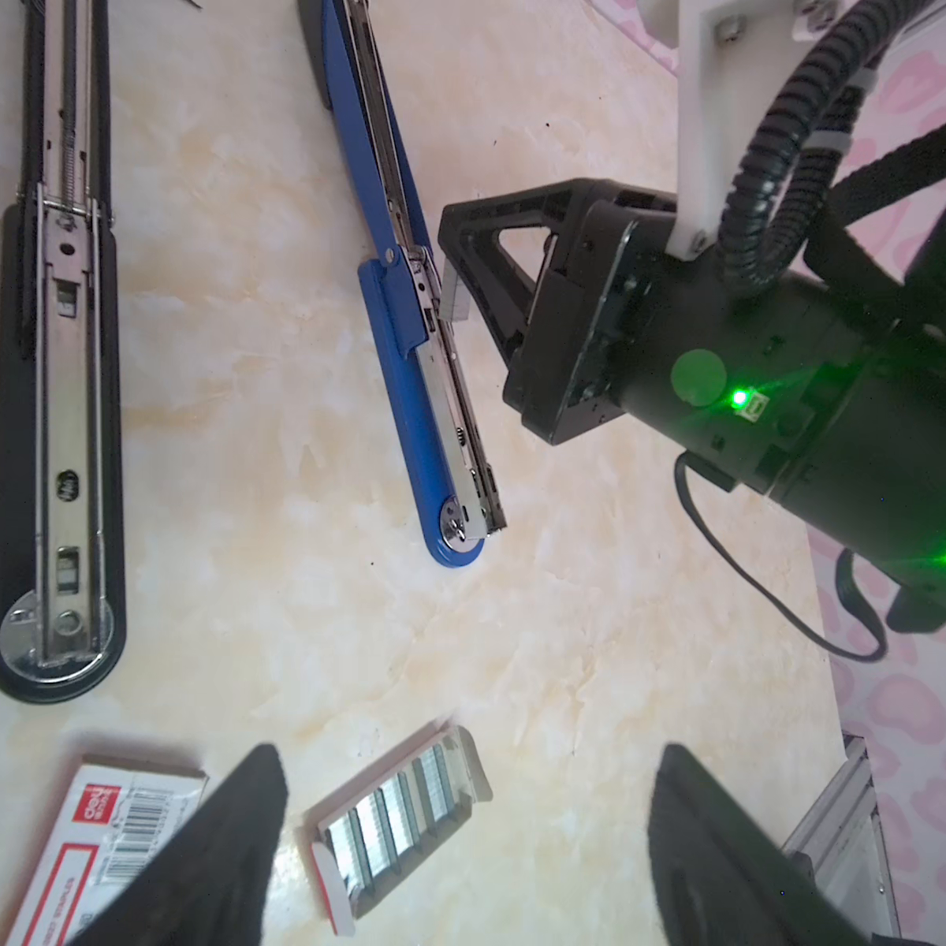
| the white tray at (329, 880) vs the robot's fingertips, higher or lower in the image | Lower. |
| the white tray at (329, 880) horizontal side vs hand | Left. |
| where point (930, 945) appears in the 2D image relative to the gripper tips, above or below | Below. |
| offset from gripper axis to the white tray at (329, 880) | Left: 5.3 centimetres and down: 14.5 centimetres. |
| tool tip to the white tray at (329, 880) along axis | 6.0 centimetres. |
